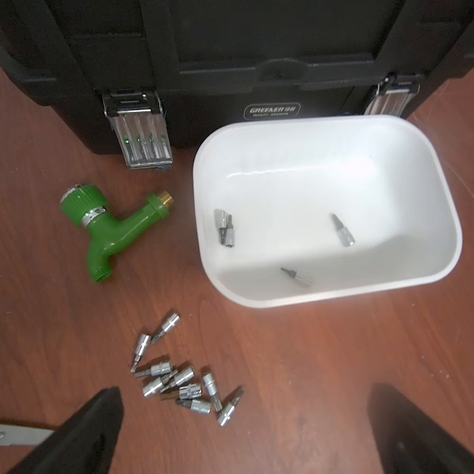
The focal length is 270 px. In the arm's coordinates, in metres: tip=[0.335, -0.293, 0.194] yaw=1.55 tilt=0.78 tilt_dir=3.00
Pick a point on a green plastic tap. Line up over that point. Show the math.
Green plastic tap: at (109, 230)
Where the gripper would land: (228, 354)
Gap right in the picture ~ -0.120 m
Gap up in the picture ~ 0.109 m
Picture right, in the arm's axes = (cos(yaw), sin(yaw)) = (cos(1.55), sin(1.55)) = (0.021, 1.000)
Picture up, in the arm's axes = (-sin(yaw), cos(yaw)) = (-1.000, 0.021)
Move = gap right * picture right + gap up * picture up = -0.120 * (0.021, 1.000) + 0.109 * (-1.000, 0.021) = (-0.112, -0.118) m
Target = tip + move = (0.335, -0.293) + (-0.112, -0.118) = (0.223, -0.411) m
Distance to move = sqrt((-0.112)**2 + (-0.118)**2) = 0.163 m
Lined up before moving (within 0.02 m)? 0.163 >= 0.02, so no
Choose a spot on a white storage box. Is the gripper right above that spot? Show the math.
White storage box: at (306, 192)
Where the gripper would land: (228, 354)
Gap right in the picture ~ 0.089 m
Gap up in the picture ~ 0.168 m
Picture right, in the arm's axes = (cos(yaw), sin(yaw)) = (cos(1.55), sin(1.55)) = (0.021, 1.000)
Picture up, in the arm's axes = (-sin(yaw), cos(yaw)) = (-1.000, 0.021)
Move = gap right * picture right + gap up * picture up = 0.089 * (0.021, 1.000) + 0.168 * (-1.000, 0.021) = (-0.166, 0.093) m
Target = tip + move = (0.335, -0.293) + (-0.166, 0.093) = (0.169, -0.200) m
Distance to move = sqrt((-0.166)**2 + 0.093**2) = 0.190 m
Lined up (within 0.02 m)? 0.190 >= 0.02, so no
